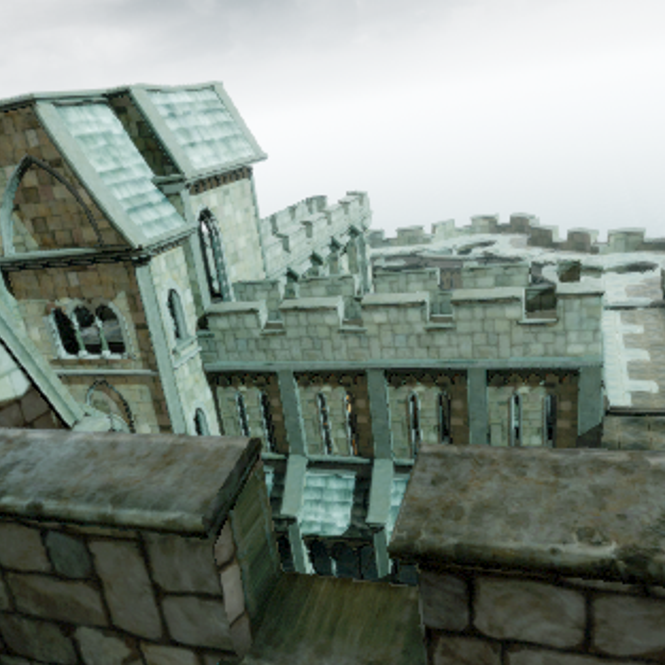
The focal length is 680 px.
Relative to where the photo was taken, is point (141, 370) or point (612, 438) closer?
point (141, 370)

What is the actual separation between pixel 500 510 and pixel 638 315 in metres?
38.0

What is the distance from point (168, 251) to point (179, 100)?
19.2 feet

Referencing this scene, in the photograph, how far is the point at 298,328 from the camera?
22791mm

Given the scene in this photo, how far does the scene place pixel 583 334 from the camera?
20149mm

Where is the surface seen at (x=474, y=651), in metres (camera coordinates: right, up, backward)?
(0.58, -1.31, -2.68)

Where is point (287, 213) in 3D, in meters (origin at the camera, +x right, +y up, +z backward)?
(-2.78, 6.73, -41.37)

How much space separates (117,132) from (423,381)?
12784mm

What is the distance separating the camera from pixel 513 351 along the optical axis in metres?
20.9

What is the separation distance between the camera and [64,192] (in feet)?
69.4

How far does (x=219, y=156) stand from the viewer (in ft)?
83.4

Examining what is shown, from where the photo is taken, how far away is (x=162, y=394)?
73.9 ft

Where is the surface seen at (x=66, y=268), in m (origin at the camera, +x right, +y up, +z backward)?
(-8.72, 2.00, -22.09)

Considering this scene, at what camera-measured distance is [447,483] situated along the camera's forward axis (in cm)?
286

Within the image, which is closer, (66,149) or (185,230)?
(66,149)

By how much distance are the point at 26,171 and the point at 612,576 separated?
2224cm

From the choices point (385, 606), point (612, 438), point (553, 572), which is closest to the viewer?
point (553, 572)

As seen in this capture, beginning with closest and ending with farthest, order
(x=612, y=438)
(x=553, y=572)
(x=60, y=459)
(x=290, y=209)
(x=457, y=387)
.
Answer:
(x=553, y=572)
(x=60, y=459)
(x=457, y=387)
(x=612, y=438)
(x=290, y=209)

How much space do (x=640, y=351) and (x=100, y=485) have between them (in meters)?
33.0

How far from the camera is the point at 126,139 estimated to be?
23028 millimetres

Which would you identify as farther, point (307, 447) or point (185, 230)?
point (307, 447)

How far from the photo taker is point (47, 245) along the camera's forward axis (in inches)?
865

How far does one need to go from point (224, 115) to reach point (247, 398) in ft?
36.3
